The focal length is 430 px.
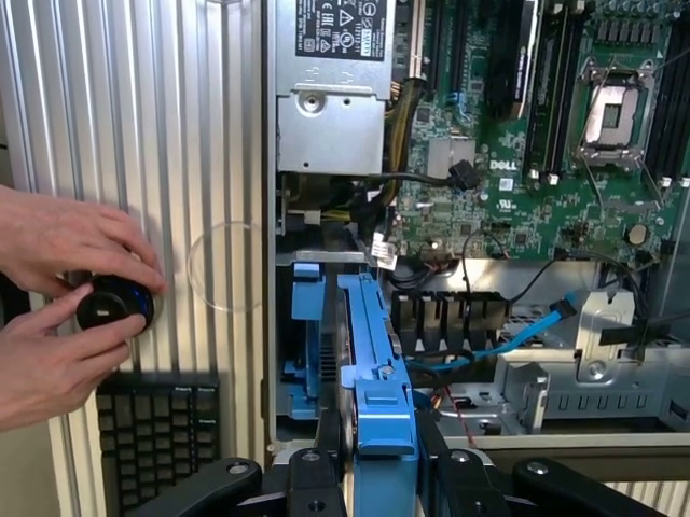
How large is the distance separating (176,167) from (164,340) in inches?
7.17

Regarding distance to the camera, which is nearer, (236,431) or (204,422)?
(204,422)

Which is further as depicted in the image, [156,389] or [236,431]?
[236,431]

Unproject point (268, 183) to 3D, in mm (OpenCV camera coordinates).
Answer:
(-44, -47, 249)

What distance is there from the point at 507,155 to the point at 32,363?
44.9 centimetres

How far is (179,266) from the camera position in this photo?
433 millimetres

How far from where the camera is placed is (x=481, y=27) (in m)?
0.38

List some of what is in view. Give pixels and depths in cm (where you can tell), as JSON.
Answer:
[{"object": "thin cable", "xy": [527, 329]}, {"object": "keyboard", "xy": [162, 432], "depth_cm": 43.8}, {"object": "ribbed panel", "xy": [139, 128], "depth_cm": 40.0}]

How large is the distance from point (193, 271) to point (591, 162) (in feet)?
1.34

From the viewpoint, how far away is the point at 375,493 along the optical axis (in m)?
0.11

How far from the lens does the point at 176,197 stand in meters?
0.42

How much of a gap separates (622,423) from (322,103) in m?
0.39

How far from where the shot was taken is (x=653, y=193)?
1.331 ft

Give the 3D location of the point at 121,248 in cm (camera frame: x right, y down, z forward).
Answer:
(-20.4, -1.4, 38.6)

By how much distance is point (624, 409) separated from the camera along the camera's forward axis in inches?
15.27

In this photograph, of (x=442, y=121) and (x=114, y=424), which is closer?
(x=442, y=121)

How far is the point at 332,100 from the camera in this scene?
0.804 feet

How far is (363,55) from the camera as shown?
9.42 inches
